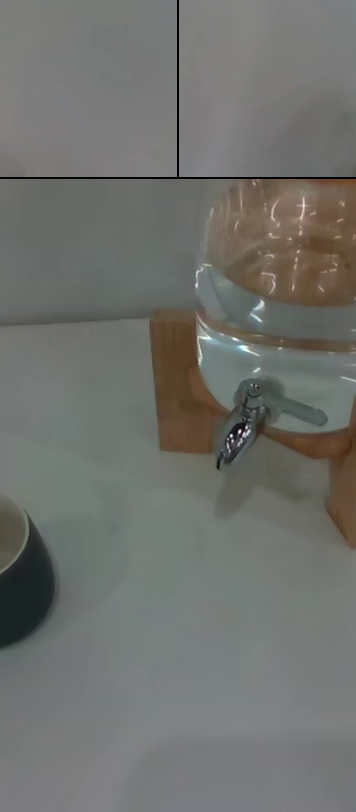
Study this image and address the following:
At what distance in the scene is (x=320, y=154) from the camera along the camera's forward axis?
526mm

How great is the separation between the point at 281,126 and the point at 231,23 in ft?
0.790

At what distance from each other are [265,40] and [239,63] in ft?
0.240

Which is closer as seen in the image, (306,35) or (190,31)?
(190,31)

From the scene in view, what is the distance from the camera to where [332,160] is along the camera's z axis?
53.8cm

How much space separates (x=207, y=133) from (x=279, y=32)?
0.255 metres

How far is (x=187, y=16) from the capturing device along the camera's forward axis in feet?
1.374

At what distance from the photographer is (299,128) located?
0.507 metres

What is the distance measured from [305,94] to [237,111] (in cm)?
15.8

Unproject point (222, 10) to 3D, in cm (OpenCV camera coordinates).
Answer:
(-8.6, -15.2, 43.9)

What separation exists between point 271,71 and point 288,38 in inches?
3.18

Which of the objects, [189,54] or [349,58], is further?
[349,58]

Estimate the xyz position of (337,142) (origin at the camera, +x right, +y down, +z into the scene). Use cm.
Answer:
(16.8, 13.1, 54.2)

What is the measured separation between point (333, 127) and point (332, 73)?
0.131 metres

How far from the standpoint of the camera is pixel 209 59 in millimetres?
435

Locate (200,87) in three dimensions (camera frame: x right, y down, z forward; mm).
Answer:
(-127, -2, 431)

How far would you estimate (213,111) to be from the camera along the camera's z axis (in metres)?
0.441

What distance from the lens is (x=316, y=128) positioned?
0.522 meters

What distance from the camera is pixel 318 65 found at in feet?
1.701

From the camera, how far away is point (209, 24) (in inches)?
17.01

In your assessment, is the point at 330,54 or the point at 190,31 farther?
the point at 330,54
